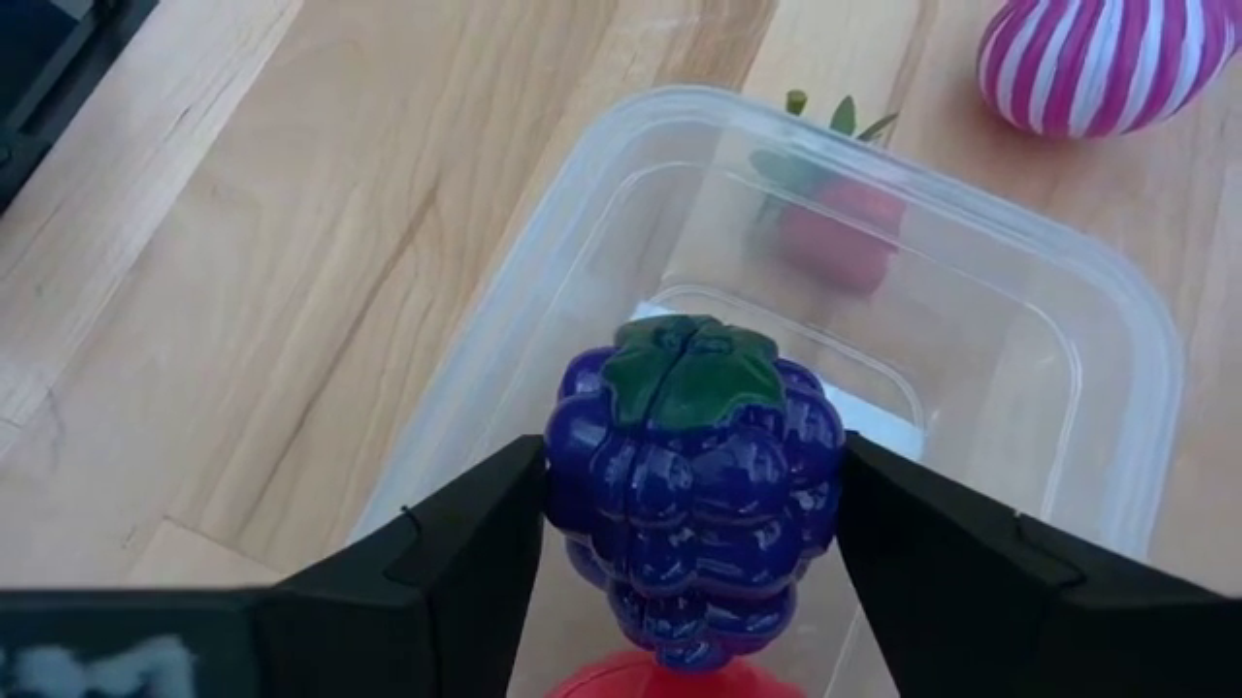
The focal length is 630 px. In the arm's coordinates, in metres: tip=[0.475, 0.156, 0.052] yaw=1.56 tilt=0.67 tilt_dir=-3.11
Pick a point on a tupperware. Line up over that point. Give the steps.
Tupperware: pixel (994, 359)
Spot straight below the gripper: (686, 456)
Error right in the picture: about 0.089 m
Error up in the picture: about 0.035 m
Picture right, in the arm's axes = (cos(yaw), sin(yaw)) = (cos(1.56), sin(1.56)) = (0.011, 1.000)
Picture up, in the arm's axes = (-sin(yaw), cos(yaw)) = (-1.000, 0.011)
Move = error right * picture right + error up * picture up = 0.089 * (0.011, 1.000) + 0.035 * (-1.000, 0.011) = (-0.034, 0.089) m
New position = tip + move = (0.475, 0.156) + (-0.034, 0.089) = (0.441, 0.245) m
Distance to move = sqrt((-0.034)^2 + 0.089^2) = 0.095 m
Lined up before the move (within 0.02 m)? 0.095 >= 0.02, so no
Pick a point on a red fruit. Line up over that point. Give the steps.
Red fruit: pixel (829, 245)
Spot straight below the gripper: (686, 456)
Error right in the picture: about 0.041 m
Error up in the picture: about 0.061 m
Picture right, in the arm's axes = (cos(yaw), sin(yaw)) = (cos(1.56), sin(1.56)) = (0.011, 1.000)
Picture up, in the arm's axes = (-sin(yaw), cos(yaw)) = (-1.000, 0.011)
Move = error right * picture right + error up * picture up = 0.041 * (0.011, 1.000) + 0.061 * (-1.000, 0.011) = (-0.061, 0.042) m
New position = tip + move = (0.475, 0.156) + (-0.061, 0.042) = (0.414, 0.198) m
Distance to move = sqrt((-0.061)^2 + 0.042^2) = 0.074 m
Lined up before the move (within 0.02 m)? 0.074 >= 0.02, so no
